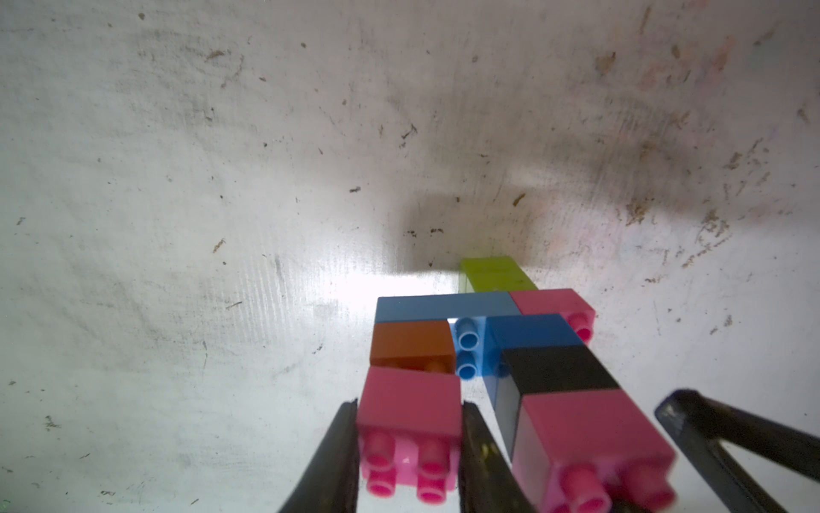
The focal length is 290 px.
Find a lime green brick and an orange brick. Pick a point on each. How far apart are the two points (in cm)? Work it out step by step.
Lime green brick: at (488, 275), depth ≈ 15.8 cm
Orange brick: at (414, 344), depth ≈ 11.1 cm
Offset across the image ≈ 4.8 cm
Depth offset = 15.8 − 11.1 = 4.7 cm
Total distance = √(offset across the image² + depth offset²) = √(4.8² + 4.7²) = 6.7 cm
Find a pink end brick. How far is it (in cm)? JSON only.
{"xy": [408, 417], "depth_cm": 8.6}
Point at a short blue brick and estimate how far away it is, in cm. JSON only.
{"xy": [513, 332], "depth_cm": 11.2}
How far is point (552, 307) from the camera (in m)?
0.126
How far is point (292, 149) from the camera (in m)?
0.147
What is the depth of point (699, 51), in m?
0.138
